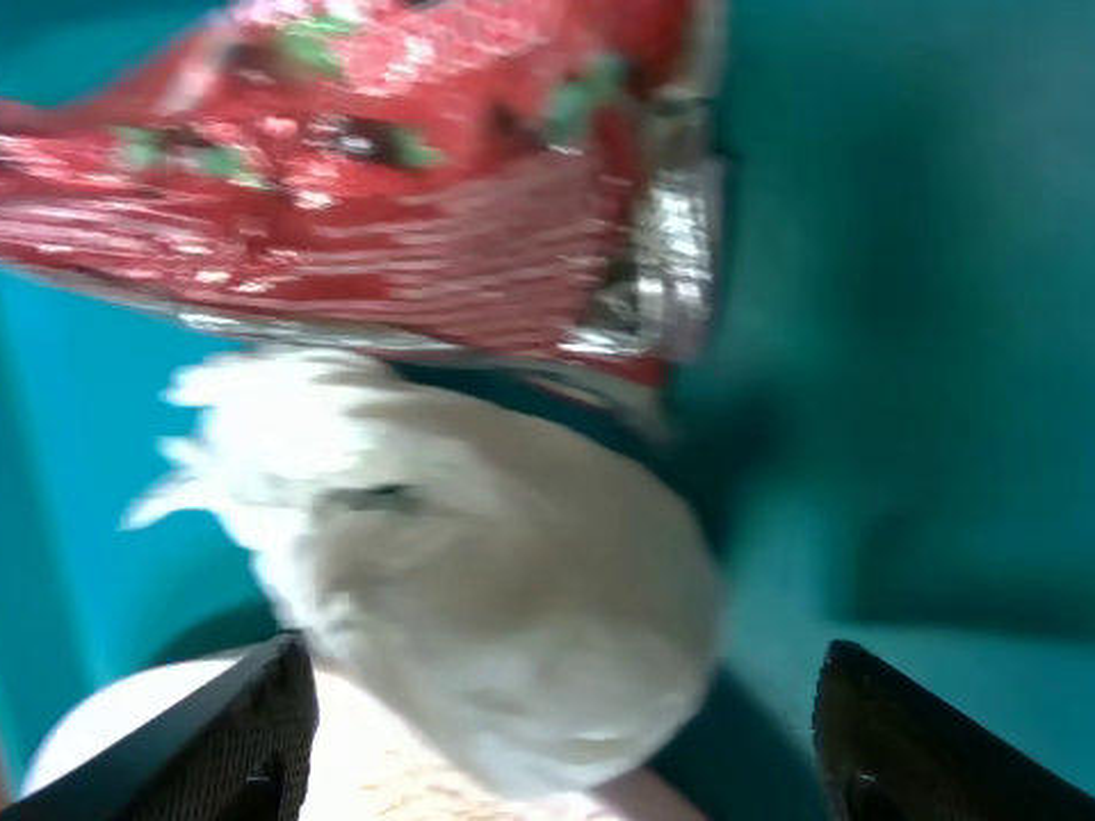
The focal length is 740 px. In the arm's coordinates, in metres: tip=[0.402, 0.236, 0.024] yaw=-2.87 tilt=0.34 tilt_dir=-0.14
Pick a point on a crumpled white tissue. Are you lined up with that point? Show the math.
Crumpled white tissue: at (477, 571)
Going straight down, the gripper lands at: (559, 679)
Gap right in the image ~ -0.011 m
Gap up in the image ~ 0.014 m
Image right, in the arm's axes = (cos(yaw), sin(yaw)) = (cos(-2.87), sin(-2.87)) = (-0.963, -0.268)
Image up, in the arm's axes = (-sin(yaw), cos(yaw)) = (0.268, -0.963)
Move = gap right * image right + gap up * image up = -0.011 * (-0.963, -0.268) + 0.014 * (0.268, -0.963) = (0.014, -0.011) m
Target = tip + move = (0.402, 0.236) + (0.014, -0.011) = (0.416, 0.225) m
Distance to move = sqrt(0.014**2 + (-0.011)**2) = 0.018 m
Lined up (within 0.02 m)? 0.018 < 0.02, so yes
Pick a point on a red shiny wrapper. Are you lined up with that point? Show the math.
Red shiny wrapper: at (343, 158)
Going straight down, the gripper lands at: (559, 679)
Gap right in the image ~ -0.032 m
Gap up in the image ~ 0.064 m
Image right, in the arm's axes = (cos(yaw), sin(yaw)) = (cos(-2.87), sin(-2.87)) = (-0.963, -0.268)
Image up, in the arm's axes = (-sin(yaw), cos(yaw)) = (0.268, -0.963)
Move = gap right * image right + gap up * image up = -0.032 * (-0.963, -0.268) + 0.064 * (0.268, -0.963) = (0.048, -0.053) m
Target = tip + move = (0.402, 0.236) + (0.048, -0.053) = (0.450, 0.183) m
Distance to move = sqrt(0.048**2 + (-0.053)**2) = 0.072 m
Lined up (within 0.02 m)? 0.072 >= 0.02, so no
